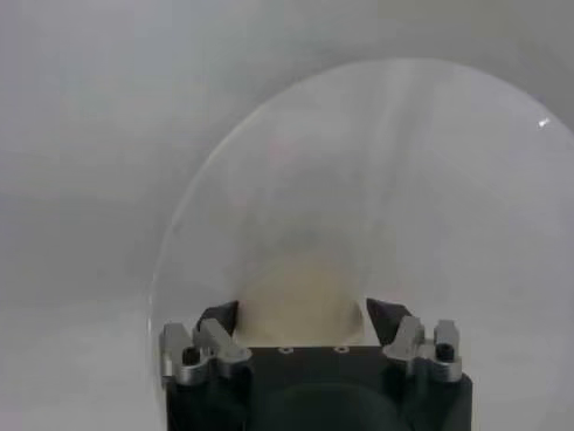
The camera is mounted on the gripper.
<question>Camera distance of the point at (387,80), in cm? Just the number.</question>
<answer>22</answer>
<question>In this picture, how far from the camera is the plate at (471,176), in cm? Just the number.</question>
<answer>25</answer>
<question>Say how far the plate at (471,176) is from the point at (387,80). Use cm. Just the number.</question>
<answer>9</answer>
<question>Please report the distance between the lens and the point at (536,278). Use cm. Just the number.</question>
<answer>26</answer>
<question>Guess how far the point at (540,289) is from the lens. Use cm. Just the number.</question>
<answer>26</answer>
<question>Camera distance of the point at (174,79), in cm? Just the number.</question>
<answer>23</answer>
